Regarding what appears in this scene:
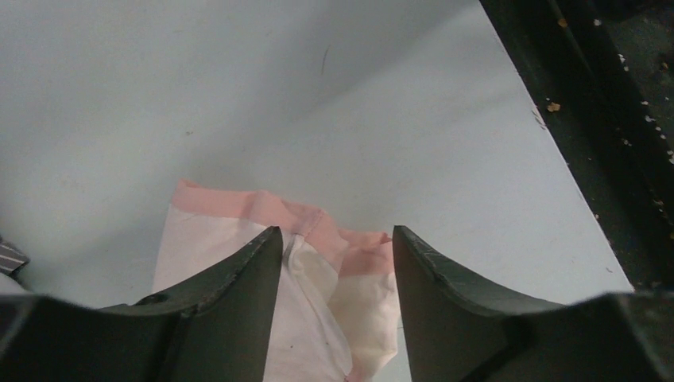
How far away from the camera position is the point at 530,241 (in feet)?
0.54

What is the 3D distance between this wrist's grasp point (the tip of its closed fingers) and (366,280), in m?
0.04

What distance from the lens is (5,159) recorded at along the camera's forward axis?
0.819 feet

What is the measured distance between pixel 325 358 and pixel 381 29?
0.17 metres

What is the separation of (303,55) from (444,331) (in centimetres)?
15.8

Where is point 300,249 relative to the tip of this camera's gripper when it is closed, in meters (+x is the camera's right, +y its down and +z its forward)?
(-0.017, 0.009, 0.016)

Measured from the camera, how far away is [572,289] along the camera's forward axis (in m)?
0.16

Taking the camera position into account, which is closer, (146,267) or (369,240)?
(369,240)

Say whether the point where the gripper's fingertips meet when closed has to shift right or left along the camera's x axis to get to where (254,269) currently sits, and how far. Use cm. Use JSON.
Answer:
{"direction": "left", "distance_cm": 2.4}

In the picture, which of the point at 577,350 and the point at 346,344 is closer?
the point at 577,350

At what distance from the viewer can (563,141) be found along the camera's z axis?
0.518 feet

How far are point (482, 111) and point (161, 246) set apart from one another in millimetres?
203

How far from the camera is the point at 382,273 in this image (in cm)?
17.7

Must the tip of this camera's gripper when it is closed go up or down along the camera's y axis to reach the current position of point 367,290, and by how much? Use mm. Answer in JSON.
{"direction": "down", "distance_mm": 32}

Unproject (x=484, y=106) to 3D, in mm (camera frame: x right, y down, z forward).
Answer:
(70, -41, 165)

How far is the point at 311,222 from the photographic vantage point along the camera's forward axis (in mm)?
180

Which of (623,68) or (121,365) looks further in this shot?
(623,68)

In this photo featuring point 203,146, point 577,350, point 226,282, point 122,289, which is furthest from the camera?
point 122,289

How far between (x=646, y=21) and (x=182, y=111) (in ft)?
0.77

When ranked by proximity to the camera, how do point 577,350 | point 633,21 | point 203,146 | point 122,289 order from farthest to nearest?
point 122,289
point 203,146
point 633,21
point 577,350

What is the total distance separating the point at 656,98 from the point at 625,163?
29mm

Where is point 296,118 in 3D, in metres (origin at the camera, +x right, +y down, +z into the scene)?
(-0.024, -0.040, 0.189)

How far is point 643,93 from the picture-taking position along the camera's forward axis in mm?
146

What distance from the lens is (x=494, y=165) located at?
16.5 centimetres

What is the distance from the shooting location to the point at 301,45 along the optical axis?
186mm

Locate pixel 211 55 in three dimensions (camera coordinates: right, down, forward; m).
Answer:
(-0.075, -0.080, 0.200)

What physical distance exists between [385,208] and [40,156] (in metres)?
0.25
